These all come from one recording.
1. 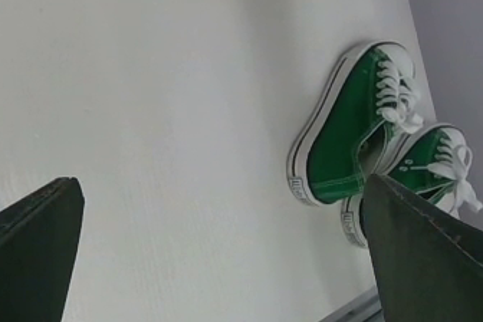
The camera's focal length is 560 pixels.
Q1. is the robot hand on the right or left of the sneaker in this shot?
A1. left

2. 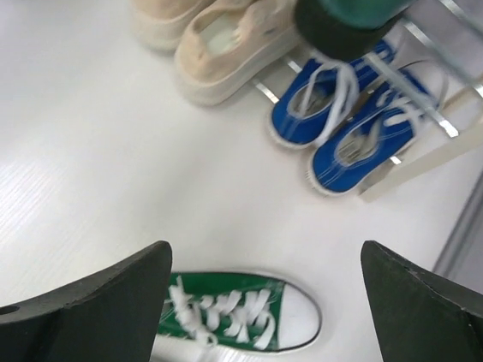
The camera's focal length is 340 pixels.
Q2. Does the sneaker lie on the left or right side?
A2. right

